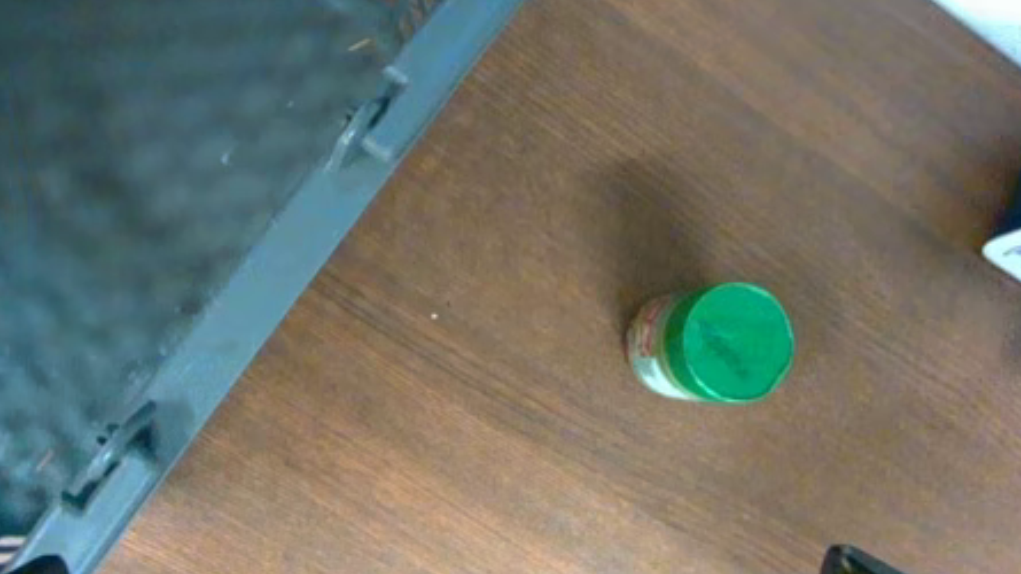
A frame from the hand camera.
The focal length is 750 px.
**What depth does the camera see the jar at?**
40.6 cm.

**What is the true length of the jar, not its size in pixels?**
9.5 cm.

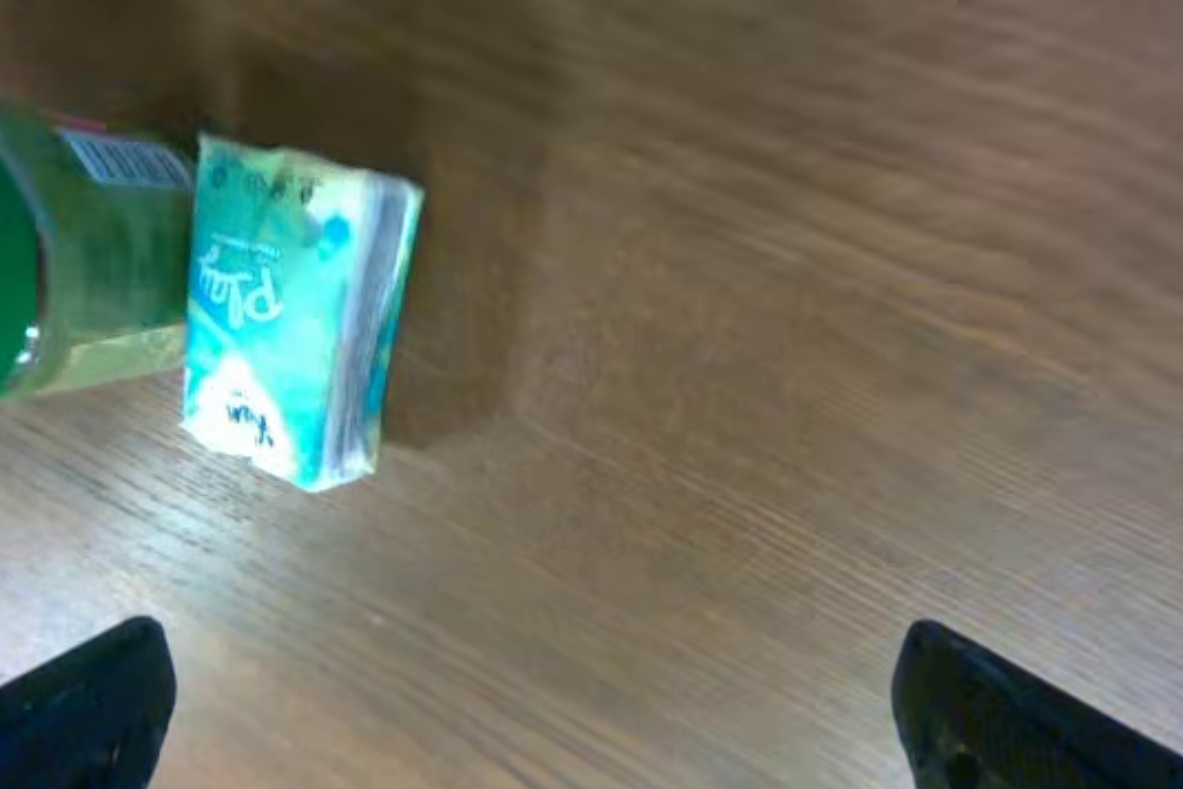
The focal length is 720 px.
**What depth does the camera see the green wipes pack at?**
15.7 cm.

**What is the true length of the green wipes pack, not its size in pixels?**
7.2 cm.

